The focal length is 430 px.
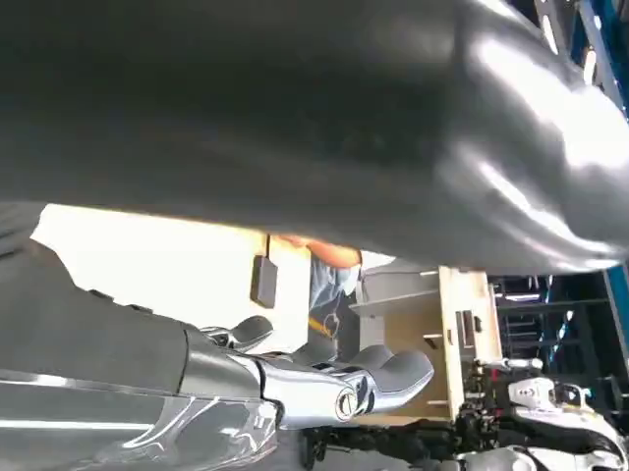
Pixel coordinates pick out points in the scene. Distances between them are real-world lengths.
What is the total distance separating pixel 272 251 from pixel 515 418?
1.669 meters

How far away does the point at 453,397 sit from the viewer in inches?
92.29

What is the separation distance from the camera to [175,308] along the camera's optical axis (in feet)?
1.509

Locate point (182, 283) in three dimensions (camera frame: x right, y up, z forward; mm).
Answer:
(-148, -53, 477)

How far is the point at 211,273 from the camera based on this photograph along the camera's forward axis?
0.531m

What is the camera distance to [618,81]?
342.7 centimetres

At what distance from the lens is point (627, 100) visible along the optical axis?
3427 mm

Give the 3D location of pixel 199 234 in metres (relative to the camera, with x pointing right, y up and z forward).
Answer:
(-0.140, 0.002, 0.520)

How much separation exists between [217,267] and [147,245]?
117 millimetres

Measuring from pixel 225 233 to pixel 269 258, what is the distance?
0.104 metres

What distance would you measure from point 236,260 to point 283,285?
0.429 ft

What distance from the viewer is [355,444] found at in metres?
2.044

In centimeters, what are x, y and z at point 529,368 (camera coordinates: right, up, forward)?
(187.9, -116.5, 366.0)

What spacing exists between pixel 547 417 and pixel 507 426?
167 mm

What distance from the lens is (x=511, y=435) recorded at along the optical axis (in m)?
1.727

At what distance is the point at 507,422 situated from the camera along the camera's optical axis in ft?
5.969

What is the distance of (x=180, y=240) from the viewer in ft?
1.601
